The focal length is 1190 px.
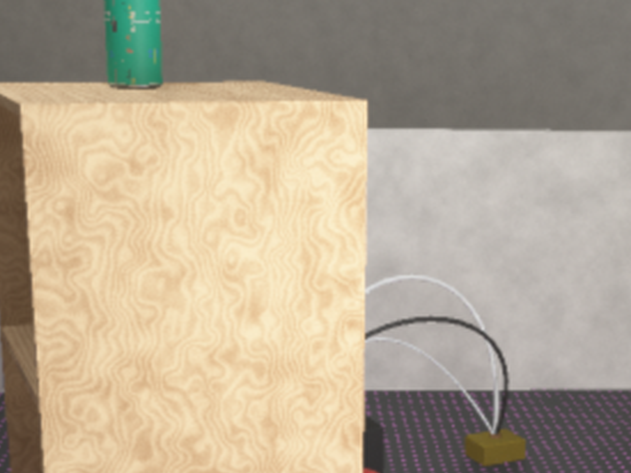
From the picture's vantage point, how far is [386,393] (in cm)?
189.5

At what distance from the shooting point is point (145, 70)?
1.18 m

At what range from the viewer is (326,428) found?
1120 mm

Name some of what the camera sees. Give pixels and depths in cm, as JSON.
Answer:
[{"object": "can", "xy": [131, 17], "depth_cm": 117.0}]

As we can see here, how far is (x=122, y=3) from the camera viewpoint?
1.17 m

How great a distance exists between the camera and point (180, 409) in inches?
41.93

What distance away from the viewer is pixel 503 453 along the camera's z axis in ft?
5.20

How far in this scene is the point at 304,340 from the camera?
1097 millimetres

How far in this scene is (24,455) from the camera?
1.31 meters
